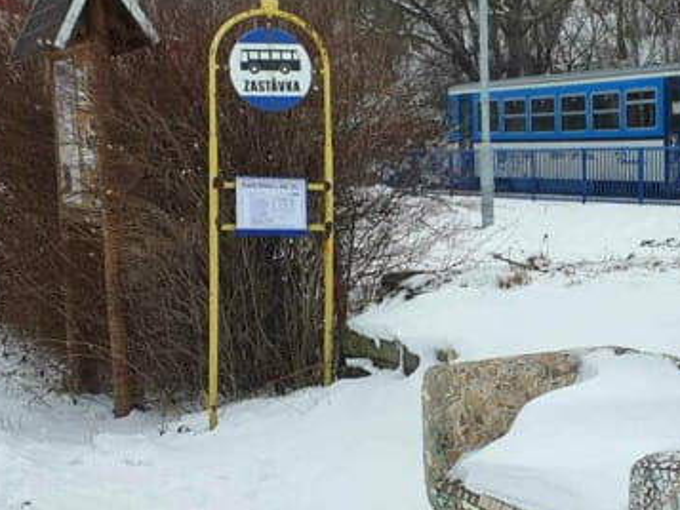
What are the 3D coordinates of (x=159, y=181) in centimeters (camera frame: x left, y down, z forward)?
(109, -44, 914)

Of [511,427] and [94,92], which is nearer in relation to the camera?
[511,427]

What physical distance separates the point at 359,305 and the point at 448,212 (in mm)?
1115

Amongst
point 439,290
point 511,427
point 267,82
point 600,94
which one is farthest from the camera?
point 600,94

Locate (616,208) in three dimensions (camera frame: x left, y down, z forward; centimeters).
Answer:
(-436, -75, 2275)

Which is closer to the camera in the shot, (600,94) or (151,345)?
(151,345)

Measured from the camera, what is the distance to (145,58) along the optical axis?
9.34 m

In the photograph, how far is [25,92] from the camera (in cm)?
1070

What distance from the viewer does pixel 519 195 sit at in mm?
28746

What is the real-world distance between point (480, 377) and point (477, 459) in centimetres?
47

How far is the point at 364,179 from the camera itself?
9.41 m

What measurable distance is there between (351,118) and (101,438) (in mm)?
2542

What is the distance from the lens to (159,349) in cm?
944

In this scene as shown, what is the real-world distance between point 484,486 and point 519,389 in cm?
67

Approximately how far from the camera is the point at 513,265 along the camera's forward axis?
1135 centimetres

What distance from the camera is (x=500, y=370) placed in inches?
208

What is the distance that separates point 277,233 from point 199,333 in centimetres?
114

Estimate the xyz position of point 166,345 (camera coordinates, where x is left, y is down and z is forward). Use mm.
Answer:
(1074, 571, 9397)

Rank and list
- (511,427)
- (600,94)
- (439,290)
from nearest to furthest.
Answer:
(511,427) < (439,290) < (600,94)

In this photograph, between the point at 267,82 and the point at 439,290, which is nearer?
the point at 267,82

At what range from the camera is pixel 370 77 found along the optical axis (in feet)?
30.8

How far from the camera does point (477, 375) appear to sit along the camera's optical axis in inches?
206

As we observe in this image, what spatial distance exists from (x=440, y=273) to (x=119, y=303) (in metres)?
2.24
